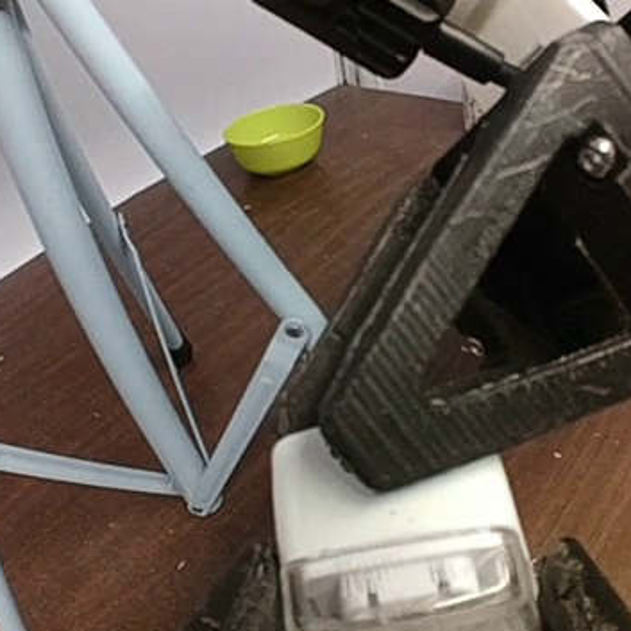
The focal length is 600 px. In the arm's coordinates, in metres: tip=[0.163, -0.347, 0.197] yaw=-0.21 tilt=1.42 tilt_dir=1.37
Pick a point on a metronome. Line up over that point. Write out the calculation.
Metronome: pixel (399, 503)
Going straight down, the gripper lands at: (411, 573)
Offset right in the image: about 0.000 m
Offset up in the image: about 0.002 m
Image right, in the arm's axes = (cos(yaw), sin(yaw)) = (cos(-0.21), sin(-0.21)) = (0.978, -0.208)
Image up, in the arm's axes = (-sin(yaw), cos(yaw)) = (0.208, 0.978)
Move = offset right * image right + offset up * image up = 0.000 * (0.978, -0.208) + 0.002 * (0.208, 0.978) = (0.000, 0.002) m
Goal = tip + move = (0.163, -0.347) + (0.000, 0.002) = (0.163, -0.345) m
Length of the move = sqrt(0.000^2 + 0.002^2) = 0.002 m
Lined up before moving (within 0.02 m)? 0.002 < 0.02, so yes
